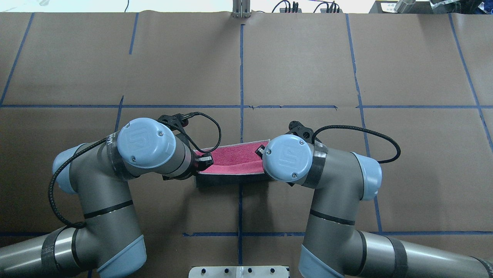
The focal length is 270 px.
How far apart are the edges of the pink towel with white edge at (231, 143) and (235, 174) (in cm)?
11.6
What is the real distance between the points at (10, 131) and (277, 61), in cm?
90.4
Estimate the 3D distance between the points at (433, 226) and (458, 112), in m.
0.400
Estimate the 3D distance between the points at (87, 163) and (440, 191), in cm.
91.5
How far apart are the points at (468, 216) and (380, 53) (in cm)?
59.3
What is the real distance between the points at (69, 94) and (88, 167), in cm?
62.5
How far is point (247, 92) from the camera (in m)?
0.916
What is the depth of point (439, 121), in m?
0.886
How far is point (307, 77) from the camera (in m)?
0.940
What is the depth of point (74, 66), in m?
0.943
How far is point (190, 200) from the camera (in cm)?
78.8
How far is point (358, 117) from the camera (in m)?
0.890
